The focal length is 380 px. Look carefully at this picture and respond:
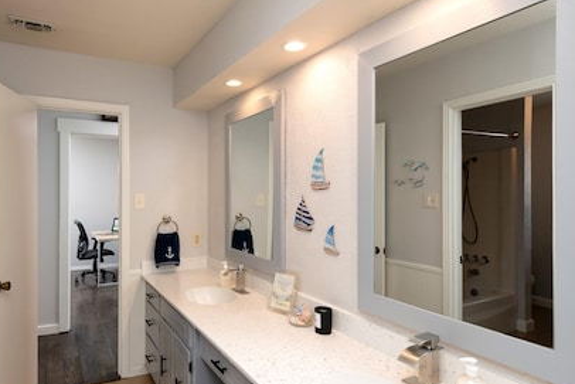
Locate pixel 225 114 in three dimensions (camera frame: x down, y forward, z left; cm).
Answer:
(-58, 276, 48)

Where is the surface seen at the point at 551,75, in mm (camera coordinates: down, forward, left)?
(-297, 1082, -663)

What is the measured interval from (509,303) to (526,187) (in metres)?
0.34

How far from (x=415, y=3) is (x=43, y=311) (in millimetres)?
3873

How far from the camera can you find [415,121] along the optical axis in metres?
1.48

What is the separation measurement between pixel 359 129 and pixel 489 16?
569 millimetres

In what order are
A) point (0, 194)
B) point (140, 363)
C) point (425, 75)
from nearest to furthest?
point (425, 75), point (0, 194), point (140, 363)

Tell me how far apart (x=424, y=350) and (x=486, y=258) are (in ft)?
1.16

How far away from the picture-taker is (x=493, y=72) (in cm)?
124

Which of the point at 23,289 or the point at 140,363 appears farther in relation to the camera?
the point at 140,363

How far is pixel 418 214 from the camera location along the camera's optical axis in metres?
1.48

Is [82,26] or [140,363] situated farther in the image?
[140,363]

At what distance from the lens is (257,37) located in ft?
5.86

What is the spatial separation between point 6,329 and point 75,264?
4446mm

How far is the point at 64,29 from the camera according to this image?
2.16 metres

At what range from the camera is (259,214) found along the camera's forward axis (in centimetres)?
234

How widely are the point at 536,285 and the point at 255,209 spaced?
1534 millimetres

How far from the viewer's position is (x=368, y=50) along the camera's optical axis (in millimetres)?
1576

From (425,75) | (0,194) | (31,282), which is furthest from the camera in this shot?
(31,282)

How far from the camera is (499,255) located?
1.27 metres

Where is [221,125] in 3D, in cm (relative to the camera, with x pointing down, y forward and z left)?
(-51, 284, 52)

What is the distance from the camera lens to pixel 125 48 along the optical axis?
251 centimetres
